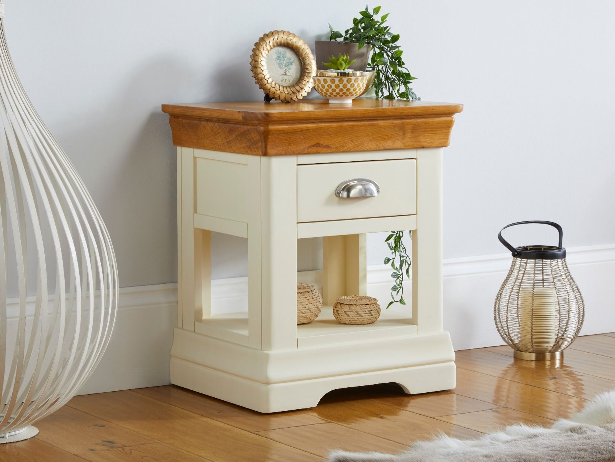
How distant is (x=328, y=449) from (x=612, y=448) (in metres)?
0.53

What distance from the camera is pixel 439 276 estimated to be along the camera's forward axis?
11.5 feet

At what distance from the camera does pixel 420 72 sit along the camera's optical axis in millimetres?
4117

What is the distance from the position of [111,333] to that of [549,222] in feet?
5.07

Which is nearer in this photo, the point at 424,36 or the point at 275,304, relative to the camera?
the point at 275,304

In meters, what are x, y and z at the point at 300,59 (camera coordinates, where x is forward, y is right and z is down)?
(3.65, -0.02, -0.41)

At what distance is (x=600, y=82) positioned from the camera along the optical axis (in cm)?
460

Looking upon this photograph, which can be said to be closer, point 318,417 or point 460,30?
point 318,417

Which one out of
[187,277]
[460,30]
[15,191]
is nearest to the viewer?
[15,191]

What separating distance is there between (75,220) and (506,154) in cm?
184

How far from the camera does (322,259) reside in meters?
3.92

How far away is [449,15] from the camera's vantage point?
13.7 ft

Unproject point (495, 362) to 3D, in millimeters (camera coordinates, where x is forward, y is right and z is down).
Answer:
(4027, 499, 348)

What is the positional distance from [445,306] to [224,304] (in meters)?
0.77

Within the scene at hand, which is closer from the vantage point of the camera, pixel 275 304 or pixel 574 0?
pixel 275 304

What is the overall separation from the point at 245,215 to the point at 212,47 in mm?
580

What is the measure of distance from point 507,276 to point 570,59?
0.79 meters

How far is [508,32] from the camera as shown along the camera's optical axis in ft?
14.2

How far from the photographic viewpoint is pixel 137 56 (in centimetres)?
351

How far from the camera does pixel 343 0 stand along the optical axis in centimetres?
392

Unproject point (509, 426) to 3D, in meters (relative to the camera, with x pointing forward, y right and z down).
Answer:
(3.00, 0.40, 0.39)

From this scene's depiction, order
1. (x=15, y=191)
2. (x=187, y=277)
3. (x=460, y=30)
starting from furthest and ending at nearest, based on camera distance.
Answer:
1. (x=460, y=30)
2. (x=187, y=277)
3. (x=15, y=191)

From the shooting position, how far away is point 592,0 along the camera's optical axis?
14.8 feet
